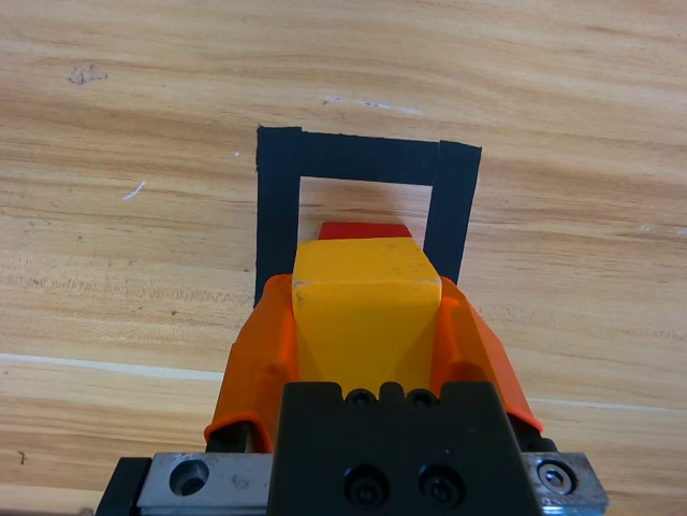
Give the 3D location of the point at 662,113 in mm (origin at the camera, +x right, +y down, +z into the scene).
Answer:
(143, -69, 187)

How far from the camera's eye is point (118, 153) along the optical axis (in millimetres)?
195

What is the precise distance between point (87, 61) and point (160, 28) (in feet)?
0.120

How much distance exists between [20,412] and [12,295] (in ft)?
0.242

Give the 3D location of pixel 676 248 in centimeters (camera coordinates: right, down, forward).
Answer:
(16.5, -0.9, 20.6)

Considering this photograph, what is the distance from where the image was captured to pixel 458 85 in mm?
184

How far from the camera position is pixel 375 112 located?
0.617ft

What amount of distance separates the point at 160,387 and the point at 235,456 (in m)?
0.179

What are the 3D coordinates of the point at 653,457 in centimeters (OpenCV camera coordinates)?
(18.2, 11.2, 24.5)

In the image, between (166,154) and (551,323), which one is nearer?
(166,154)

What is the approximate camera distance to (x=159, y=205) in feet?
0.664

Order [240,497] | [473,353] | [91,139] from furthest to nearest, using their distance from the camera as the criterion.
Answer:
1. [91,139]
2. [473,353]
3. [240,497]

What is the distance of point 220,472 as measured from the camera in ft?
0.248

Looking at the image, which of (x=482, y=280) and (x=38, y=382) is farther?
(x=38, y=382)

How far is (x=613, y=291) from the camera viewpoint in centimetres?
21.3

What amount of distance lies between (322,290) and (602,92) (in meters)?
0.162

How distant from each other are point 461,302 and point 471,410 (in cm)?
4.9

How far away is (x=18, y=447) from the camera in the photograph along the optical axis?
24.8cm

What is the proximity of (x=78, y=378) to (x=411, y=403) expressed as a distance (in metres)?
0.226

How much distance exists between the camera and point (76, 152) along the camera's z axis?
195mm

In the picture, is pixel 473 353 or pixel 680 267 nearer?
pixel 473 353

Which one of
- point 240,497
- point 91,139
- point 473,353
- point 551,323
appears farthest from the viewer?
point 551,323

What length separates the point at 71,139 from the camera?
7.60 inches
